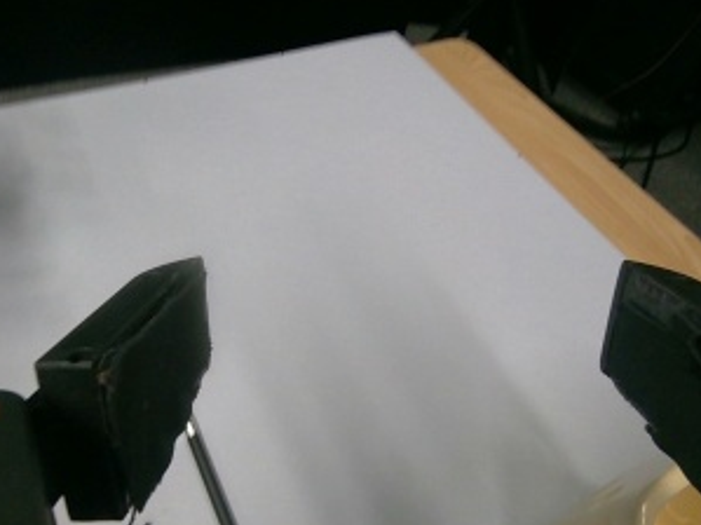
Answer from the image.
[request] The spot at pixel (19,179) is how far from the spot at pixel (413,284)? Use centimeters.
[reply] 27.7 centimeters
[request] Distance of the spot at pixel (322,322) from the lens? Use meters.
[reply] 0.304 meters
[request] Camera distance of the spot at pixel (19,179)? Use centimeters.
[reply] 34.9 centimeters
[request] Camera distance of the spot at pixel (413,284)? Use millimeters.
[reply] 327 millimeters
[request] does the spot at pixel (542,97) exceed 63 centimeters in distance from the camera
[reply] yep
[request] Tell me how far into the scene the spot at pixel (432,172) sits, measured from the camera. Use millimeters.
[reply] 395 millimeters
